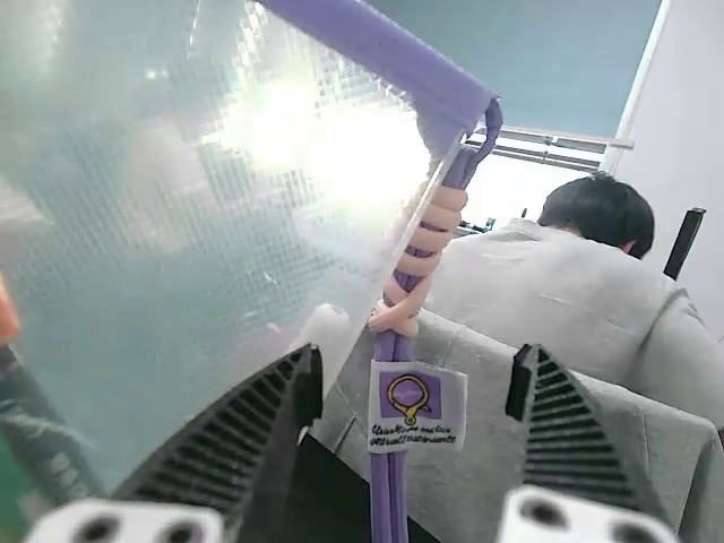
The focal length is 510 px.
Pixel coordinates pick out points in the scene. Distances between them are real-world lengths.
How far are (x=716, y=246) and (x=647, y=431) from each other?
2.00 metres

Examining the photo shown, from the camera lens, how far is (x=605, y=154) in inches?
98.27

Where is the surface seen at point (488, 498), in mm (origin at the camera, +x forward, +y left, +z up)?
(578, -150, -261)

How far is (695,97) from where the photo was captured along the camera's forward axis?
7.303ft

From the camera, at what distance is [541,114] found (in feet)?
9.46

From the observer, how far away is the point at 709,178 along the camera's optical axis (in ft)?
7.05

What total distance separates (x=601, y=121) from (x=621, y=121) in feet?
0.53

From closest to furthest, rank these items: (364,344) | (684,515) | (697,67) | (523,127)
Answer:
(684,515), (364,344), (697,67), (523,127)

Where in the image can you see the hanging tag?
(416,406)

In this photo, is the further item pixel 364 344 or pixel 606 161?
pixel 606 161

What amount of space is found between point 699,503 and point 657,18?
8.420 feet

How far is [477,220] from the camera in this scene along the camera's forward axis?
10.378 feet

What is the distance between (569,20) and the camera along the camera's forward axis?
2766 millimetres

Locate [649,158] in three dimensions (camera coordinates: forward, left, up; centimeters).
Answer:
(236.0, -135.6, 49.0)

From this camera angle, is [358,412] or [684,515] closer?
[684,515]

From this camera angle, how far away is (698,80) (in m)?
2.22

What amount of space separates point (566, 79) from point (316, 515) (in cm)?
281.8

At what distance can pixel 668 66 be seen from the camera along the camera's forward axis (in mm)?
2325
